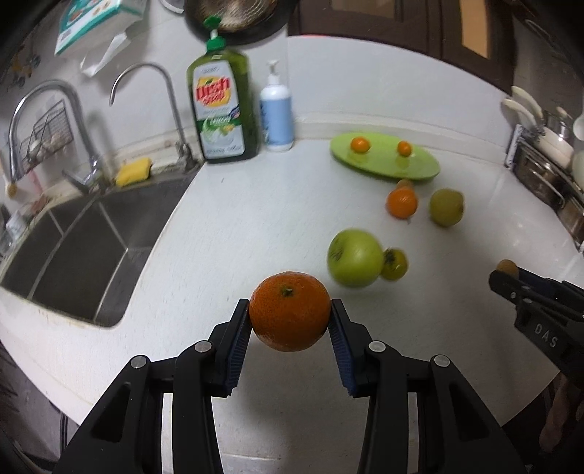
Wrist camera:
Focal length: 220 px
Verify: width of the green apple located at (356, 254) > 8cm?
Answer: No.
The brown round fruit located at (291, 303) from the green apple located at (356, 254), distance? I need it in centimetres.
Answer: 9.1cm.
To pick up the brown round fruit located at (291, 303), how wide is it across? I need it in centimetres.
Answer: 3.8cm.
Please tell me whether the green apple located at (356, 254) or the brown round fruit located at (291, 303) is farther from the camera.
Answer: The green apple.
